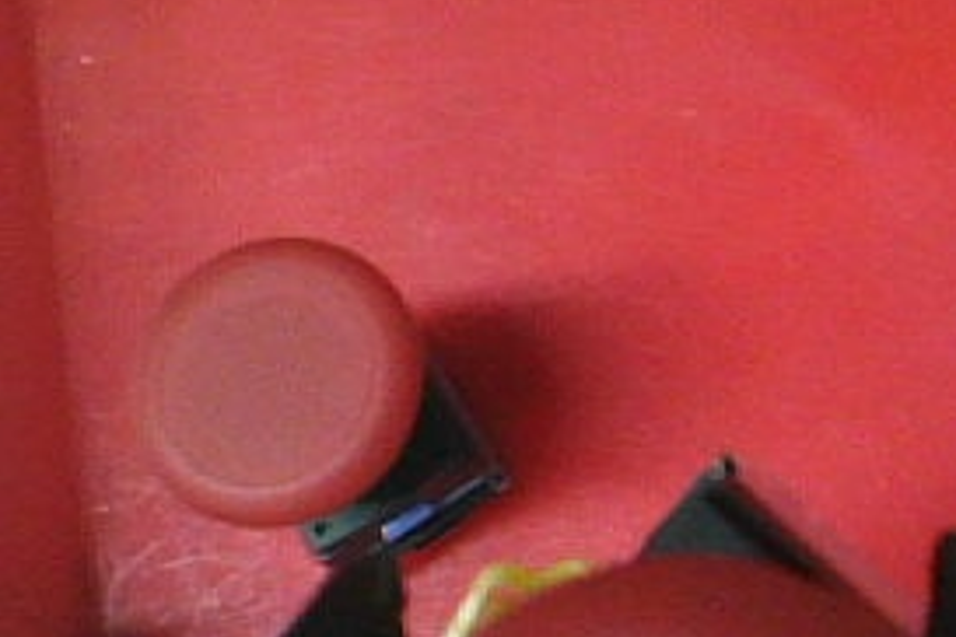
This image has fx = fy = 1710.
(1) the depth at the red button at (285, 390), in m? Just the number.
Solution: 0.219
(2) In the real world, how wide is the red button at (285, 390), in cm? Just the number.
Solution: 3.5
